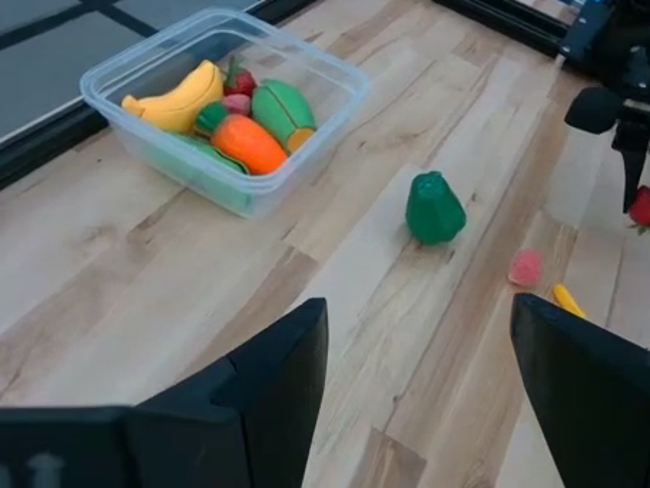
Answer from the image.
<question>Seen from the reverse side of a transparent slide of this photo, which side of the yellow banana at (168, 110) is the fruit at (279, 108) on: left or right?</question>
<answer>Left.</answer>
<question>A vertical partition drawn in the image halfway between the yellow banana at (168, 110) and the fruit at (279, 108) splits the picture in two. Which part holds the fruit at (279, 108): left or right?</question>
<answer>Right.</answer>
